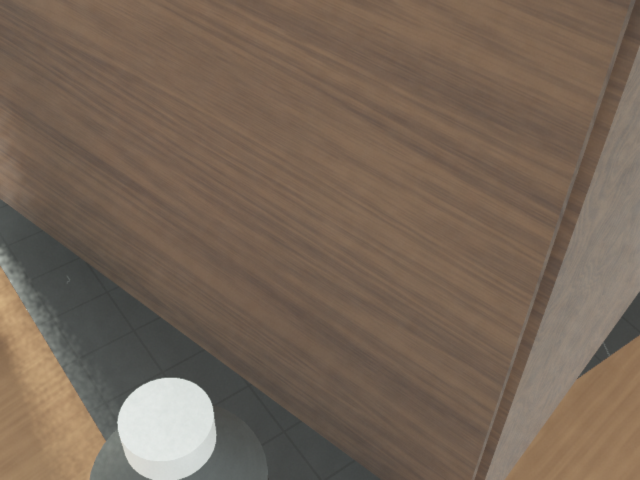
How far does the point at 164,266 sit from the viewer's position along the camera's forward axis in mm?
417

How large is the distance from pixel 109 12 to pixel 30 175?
0.175 meters

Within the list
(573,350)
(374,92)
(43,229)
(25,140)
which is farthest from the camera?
(43,229)

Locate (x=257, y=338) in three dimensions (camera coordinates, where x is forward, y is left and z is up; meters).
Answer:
(0.395, 0.029, -0.046)

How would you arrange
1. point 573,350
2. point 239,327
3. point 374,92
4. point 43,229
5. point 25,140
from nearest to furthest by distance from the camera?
point 374,92, point 573,350, point 239,327, point 25,140, point 43,229

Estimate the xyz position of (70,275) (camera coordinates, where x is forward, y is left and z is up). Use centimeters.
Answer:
(47.7, 14.2, -2.0)

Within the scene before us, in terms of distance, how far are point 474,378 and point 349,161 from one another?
91 mm

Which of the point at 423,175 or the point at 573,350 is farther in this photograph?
the point at 573,350

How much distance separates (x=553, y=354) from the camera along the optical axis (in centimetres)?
32.3

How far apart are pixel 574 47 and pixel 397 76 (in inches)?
2.22

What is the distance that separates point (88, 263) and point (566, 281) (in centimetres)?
30.3

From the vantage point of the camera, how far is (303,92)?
26.9 centimetres

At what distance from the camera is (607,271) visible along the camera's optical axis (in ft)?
1.081

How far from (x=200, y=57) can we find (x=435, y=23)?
105mm

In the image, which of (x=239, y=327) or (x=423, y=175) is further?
(x=239, y=327)

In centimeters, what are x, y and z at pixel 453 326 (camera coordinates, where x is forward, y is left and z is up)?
(28.9, -4.6, -3.0)

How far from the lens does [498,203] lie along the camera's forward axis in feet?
0.790

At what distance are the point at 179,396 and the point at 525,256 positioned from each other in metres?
0.118

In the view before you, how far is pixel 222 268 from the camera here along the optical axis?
1.237 ft

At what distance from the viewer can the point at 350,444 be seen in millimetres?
397

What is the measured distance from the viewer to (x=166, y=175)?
361 millimetres

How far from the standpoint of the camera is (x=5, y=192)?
0.505 meters
